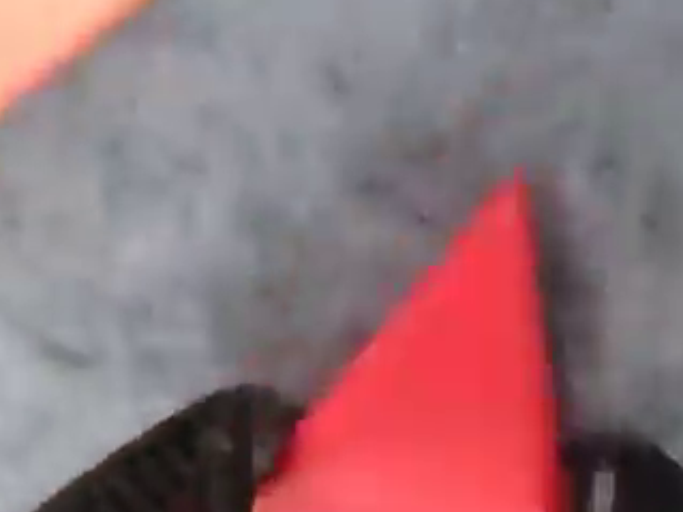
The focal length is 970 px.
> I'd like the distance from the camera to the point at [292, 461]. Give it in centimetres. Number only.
11.3
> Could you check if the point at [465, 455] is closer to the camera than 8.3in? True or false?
True
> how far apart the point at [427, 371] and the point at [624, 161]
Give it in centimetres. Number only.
2.9
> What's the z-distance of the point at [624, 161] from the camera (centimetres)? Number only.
9.6
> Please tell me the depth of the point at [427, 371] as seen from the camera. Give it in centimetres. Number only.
10.3
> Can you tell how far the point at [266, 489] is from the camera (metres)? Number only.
0.114
